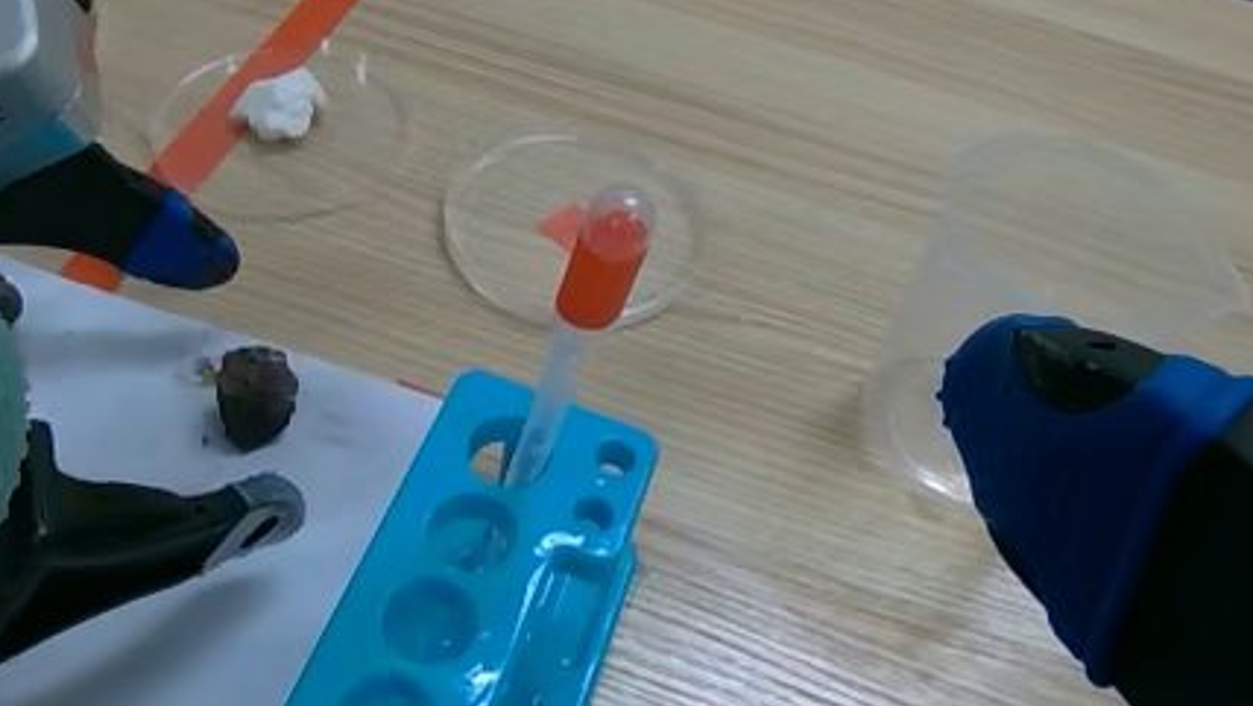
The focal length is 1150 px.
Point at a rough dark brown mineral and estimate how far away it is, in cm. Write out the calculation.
Position in the image: (256, 382)
Opposite edges: (249, 346), (266, 444)
Size in the image = sqrt((266 - 249)**2 + (444 - 346)**2) = 99 px
Physical size ~ 2.9 cm
Distance from the camera = focal length * physical size / size in the image = 1150 * 2.9 / 99 = 33.7 cm
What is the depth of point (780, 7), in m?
0.512
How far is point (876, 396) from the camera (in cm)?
36.7
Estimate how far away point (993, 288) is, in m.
0.284
